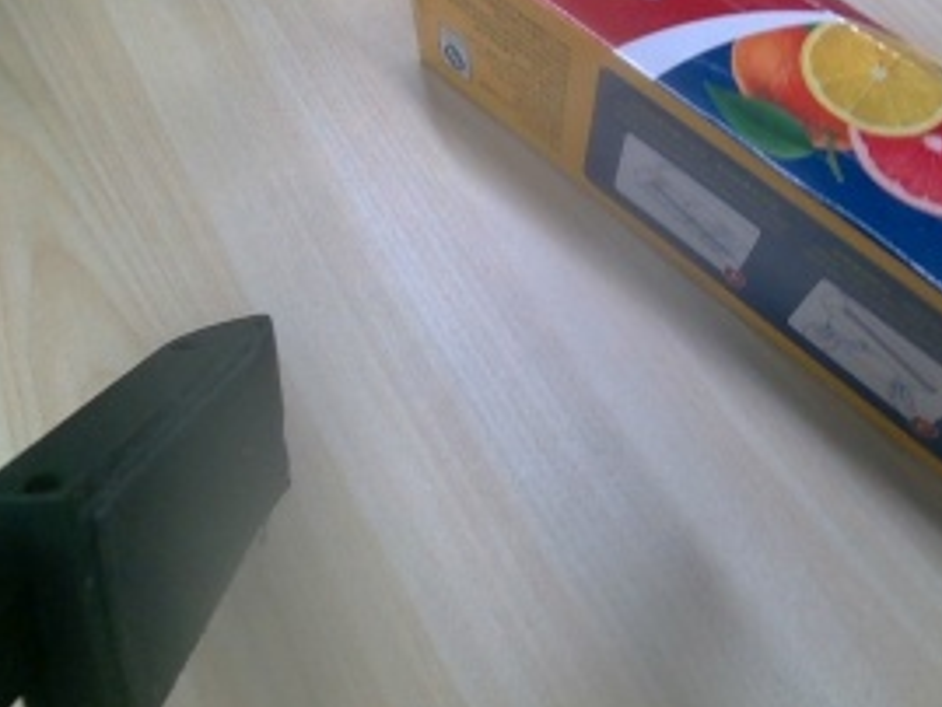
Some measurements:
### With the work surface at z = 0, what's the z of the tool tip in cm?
6.5 cm

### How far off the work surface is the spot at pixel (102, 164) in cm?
0.0 cm

